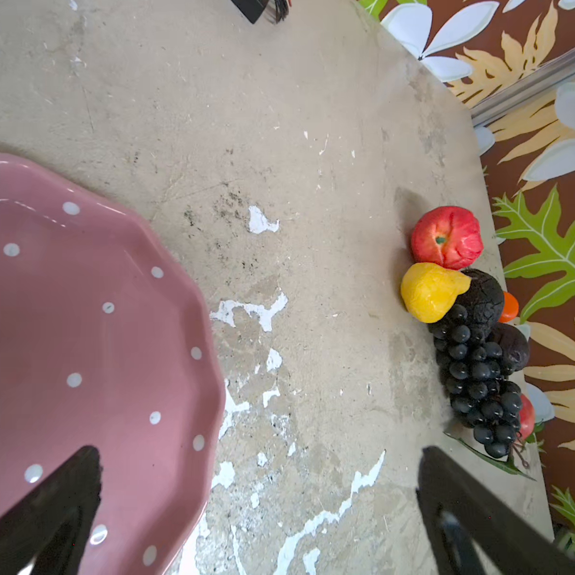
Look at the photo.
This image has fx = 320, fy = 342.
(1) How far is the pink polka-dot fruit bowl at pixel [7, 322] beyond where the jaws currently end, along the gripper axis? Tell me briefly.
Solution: I'd say 5.8 centimeters.
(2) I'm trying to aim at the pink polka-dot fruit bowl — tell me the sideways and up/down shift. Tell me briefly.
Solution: Correction is 11.1 centimeters left and 0.9 centimeters up.
